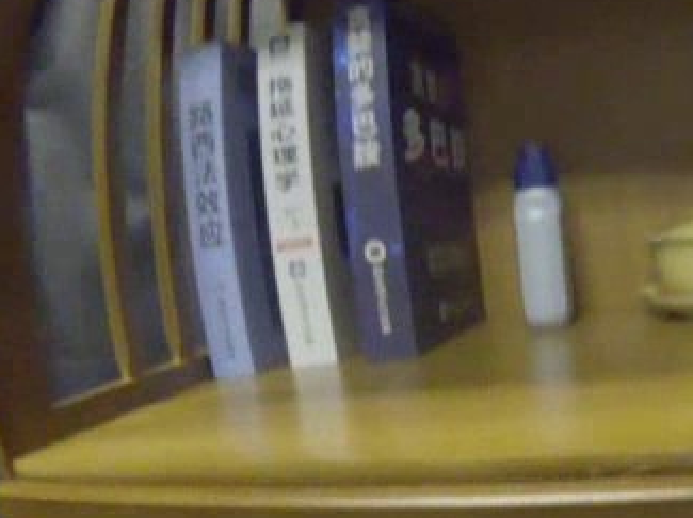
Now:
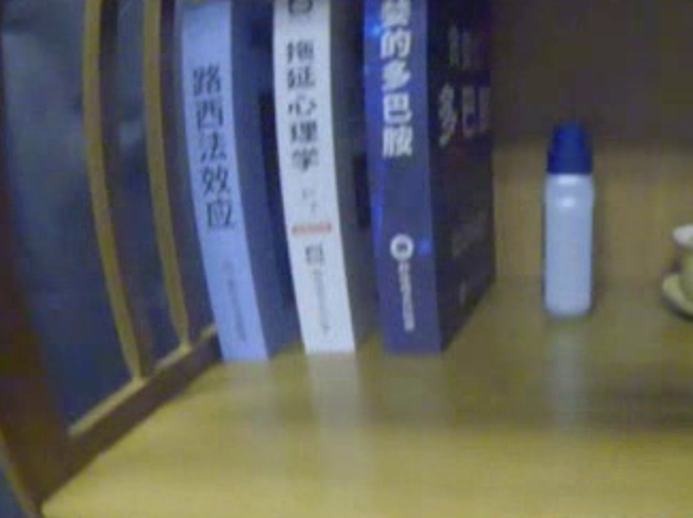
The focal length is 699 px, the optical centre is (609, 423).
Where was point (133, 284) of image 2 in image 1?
[129, 286]
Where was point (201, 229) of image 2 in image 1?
[194, 250]
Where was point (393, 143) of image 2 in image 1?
[362, 156]
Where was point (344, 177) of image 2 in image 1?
[323, 197]
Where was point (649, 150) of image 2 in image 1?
[617, 174]
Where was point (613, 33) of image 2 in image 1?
[568, 70]
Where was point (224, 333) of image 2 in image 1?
[215, 352]
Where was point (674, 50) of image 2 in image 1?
[626, 79]
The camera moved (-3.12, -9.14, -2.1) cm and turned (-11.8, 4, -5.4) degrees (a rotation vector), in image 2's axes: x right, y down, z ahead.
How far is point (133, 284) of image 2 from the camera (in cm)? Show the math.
Same point in image 1: (129, 286)
Lens distortion: too large to triangulate
Estimated depth ≈ 28.9 cm
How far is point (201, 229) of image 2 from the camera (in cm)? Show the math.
Same point in image 1: (194, 250)
Lens distortion: too large to triangulate
Estimated depth ≈ 33.4 cm
